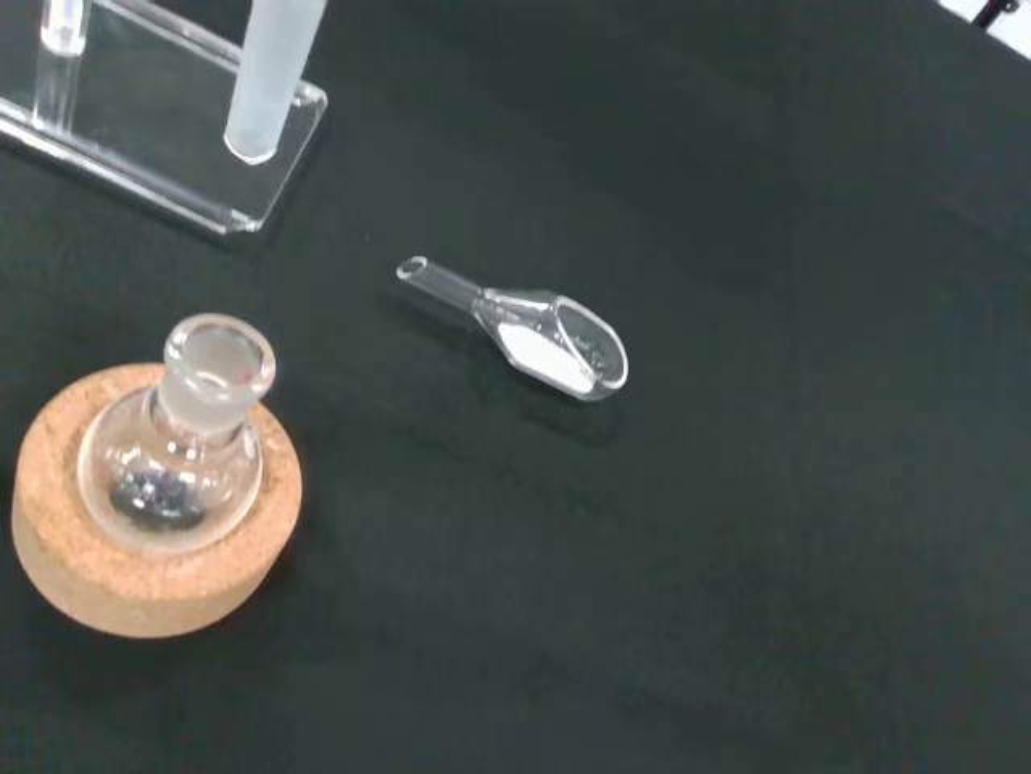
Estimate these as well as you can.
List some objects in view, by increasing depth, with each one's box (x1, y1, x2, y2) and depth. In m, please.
- clear glass vial: [77, 314, 275, 553], 0.268 m
- clear acrylic rack: [0, 0, 329, 235], 0.400 m
- glass weighing funnel: [396, 256, 628, 402], 0.412 m

